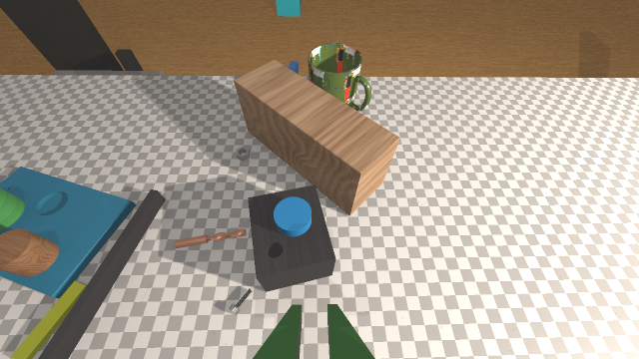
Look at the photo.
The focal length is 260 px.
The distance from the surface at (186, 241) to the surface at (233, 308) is 104 mm.
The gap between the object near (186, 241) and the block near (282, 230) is 16 mm.
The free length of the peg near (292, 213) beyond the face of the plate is 15 mm.
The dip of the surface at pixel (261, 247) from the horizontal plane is 1 deg.
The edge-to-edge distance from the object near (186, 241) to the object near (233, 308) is 66 mm.
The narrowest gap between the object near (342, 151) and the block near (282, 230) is 26 mm.
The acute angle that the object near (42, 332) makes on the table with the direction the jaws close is 70 deg.
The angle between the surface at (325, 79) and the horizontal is 88 deg.
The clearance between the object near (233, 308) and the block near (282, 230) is 14 mm.
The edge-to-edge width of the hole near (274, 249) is 16 mm.
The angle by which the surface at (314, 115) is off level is 0 deg.
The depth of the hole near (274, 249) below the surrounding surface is 9 mm.
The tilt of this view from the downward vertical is 34 deg.
